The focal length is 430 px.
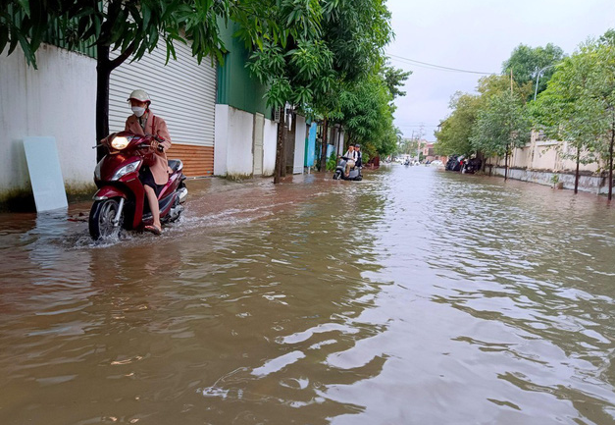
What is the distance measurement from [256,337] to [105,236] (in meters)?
2.78

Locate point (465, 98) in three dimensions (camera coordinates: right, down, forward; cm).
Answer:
(1543, -1112, 4204)

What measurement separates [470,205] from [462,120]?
110 ft

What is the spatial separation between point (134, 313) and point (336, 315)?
52.9 inches

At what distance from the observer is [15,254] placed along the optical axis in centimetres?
406

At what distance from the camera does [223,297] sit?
320 cm

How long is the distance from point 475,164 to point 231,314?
4720 centimetres

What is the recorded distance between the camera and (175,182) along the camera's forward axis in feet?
18.9

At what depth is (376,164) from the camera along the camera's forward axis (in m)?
49.2

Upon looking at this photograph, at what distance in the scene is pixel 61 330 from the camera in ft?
8.23

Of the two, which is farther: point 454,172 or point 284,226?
point 454,172

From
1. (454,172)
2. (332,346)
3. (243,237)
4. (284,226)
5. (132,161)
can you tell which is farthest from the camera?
(454,172)

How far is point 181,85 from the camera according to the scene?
11.7 meters

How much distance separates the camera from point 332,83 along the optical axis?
1376 cm

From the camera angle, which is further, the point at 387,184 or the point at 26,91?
the point at 387,184

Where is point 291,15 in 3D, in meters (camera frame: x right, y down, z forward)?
(-0.21, -2.59, 5.65)

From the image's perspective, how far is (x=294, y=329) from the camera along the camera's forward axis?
2.71 metres

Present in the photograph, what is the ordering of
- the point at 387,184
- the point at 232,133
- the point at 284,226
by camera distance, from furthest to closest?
the point at 387,184, the point at 232,133, the point at 284,226

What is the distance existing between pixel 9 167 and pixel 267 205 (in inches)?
172

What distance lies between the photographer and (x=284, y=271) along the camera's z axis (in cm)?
401

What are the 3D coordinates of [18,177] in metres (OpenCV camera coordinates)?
(-4.13, -0.50, 6.12)

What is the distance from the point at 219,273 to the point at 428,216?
5.66 meters

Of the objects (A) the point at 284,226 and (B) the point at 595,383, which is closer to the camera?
(B) the point at 595,383
